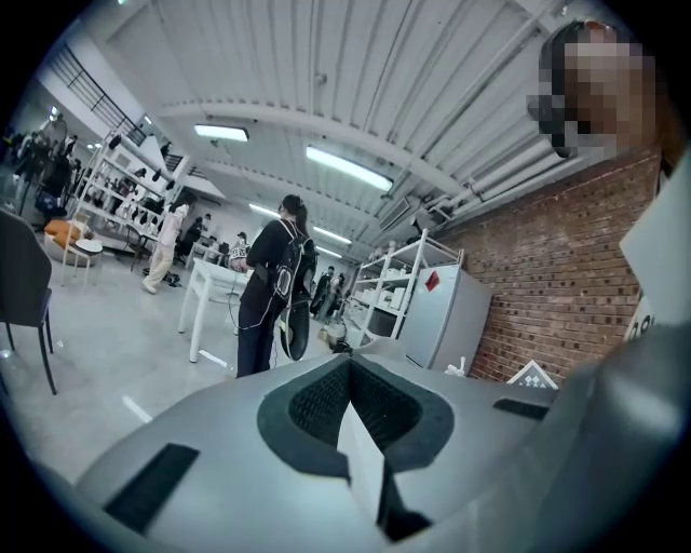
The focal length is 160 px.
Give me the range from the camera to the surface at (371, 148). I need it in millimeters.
approx. 1713 mm
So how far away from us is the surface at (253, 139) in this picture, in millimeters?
approx. 2254 mm
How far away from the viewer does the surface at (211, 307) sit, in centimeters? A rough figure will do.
approx. 229 cm
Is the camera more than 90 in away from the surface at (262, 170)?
yes
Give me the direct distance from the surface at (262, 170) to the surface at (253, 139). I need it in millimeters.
approx. 983 mm
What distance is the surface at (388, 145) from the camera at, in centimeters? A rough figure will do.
approx. 170 cm
